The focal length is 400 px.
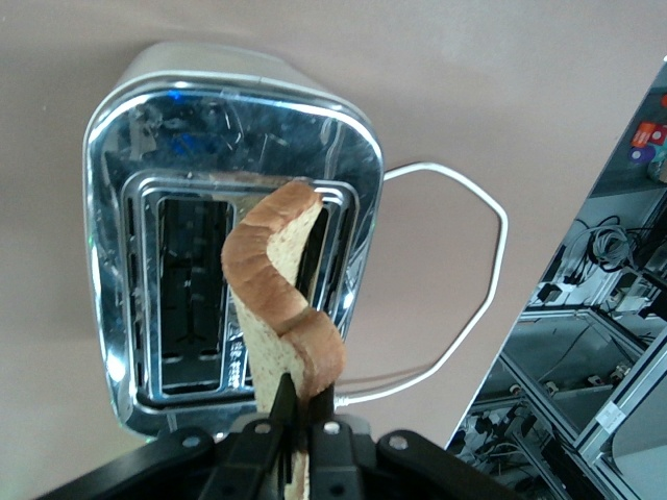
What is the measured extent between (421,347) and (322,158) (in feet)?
1.534

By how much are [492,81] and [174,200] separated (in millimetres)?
361

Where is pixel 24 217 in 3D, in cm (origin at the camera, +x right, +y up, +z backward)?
(-26.8, 3.0, -34.3)

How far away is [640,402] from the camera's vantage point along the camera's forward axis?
1.066 m

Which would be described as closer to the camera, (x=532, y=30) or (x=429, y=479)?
(x=429, y=479)

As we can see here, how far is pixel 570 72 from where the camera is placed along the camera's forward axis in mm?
444

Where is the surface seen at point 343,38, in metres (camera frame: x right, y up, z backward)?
(0.006, 0.187, -0.351)

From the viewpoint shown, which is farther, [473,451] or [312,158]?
[473,451]

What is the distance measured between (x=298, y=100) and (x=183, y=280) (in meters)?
0.117

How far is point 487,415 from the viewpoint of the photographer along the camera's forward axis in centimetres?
214.2

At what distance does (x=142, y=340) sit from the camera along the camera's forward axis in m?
0.231

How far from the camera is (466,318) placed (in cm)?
60.9

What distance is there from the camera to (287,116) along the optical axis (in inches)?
7.47

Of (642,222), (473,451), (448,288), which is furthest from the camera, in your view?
(473,451)

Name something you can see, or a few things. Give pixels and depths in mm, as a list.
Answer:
- bread [273, 304]: 146 mm
- cream toaster [125, 250]: 199 mm

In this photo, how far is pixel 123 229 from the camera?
0.193m

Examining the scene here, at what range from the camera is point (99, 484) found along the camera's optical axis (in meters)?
0.093

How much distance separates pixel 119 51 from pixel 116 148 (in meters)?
0.184
